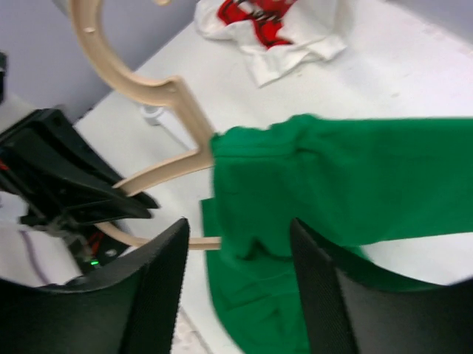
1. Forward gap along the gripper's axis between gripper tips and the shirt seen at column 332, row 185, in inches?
1.2 inches
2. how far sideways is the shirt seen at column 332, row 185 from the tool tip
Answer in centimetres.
5.6 centimetres to the right
